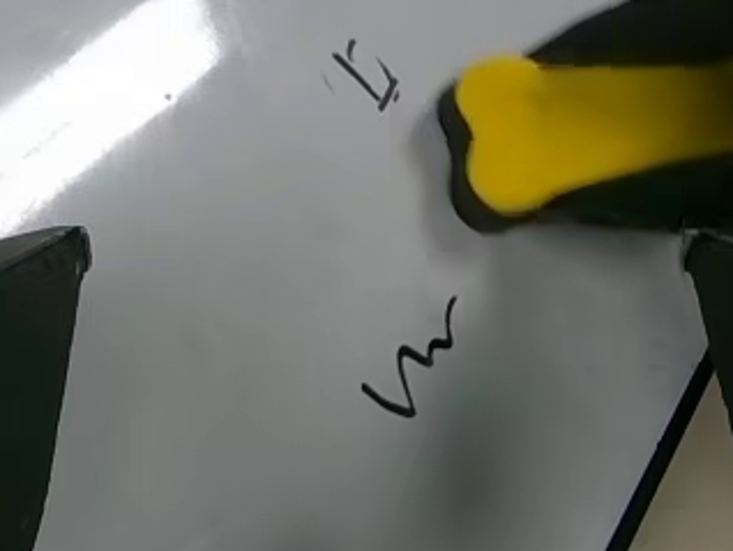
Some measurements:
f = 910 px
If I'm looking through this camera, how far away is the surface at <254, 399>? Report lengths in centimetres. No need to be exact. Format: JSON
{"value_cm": 16}
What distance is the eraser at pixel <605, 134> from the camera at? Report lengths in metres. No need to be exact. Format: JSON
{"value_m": 0.19}
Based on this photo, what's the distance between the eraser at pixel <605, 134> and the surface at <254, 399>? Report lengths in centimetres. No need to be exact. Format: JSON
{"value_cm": 9}
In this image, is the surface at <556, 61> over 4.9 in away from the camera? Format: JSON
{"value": true}
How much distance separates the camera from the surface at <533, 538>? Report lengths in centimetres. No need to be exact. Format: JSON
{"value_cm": 18}
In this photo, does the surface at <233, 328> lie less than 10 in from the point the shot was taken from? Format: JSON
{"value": true}
